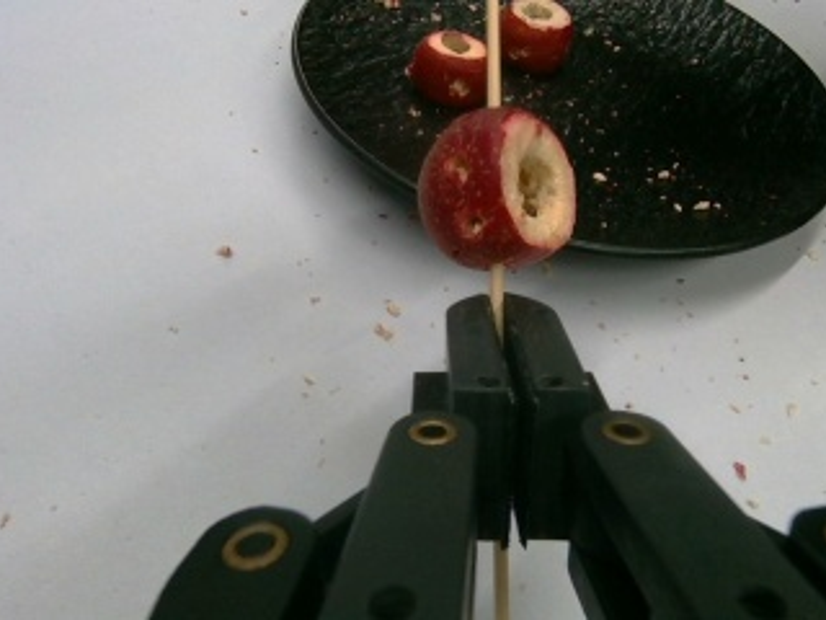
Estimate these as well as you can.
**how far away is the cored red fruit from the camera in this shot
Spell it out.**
eight centimetres

